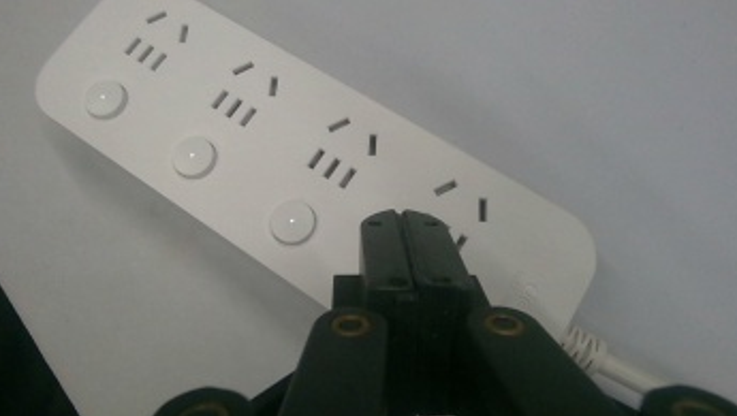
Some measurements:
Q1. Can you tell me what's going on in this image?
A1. A black two-fingered gripper is held over a white power strip with round buttons, which rests on a plain light surface.

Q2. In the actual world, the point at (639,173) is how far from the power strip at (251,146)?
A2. About 14.8 cm, straight-line.

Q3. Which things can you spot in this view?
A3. I can see a white power strip with its cord, a black gripper, and a pale surface underneath.

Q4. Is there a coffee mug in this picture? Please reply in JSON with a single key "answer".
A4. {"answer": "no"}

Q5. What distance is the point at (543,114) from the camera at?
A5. Somewhere near 19.2 cm.

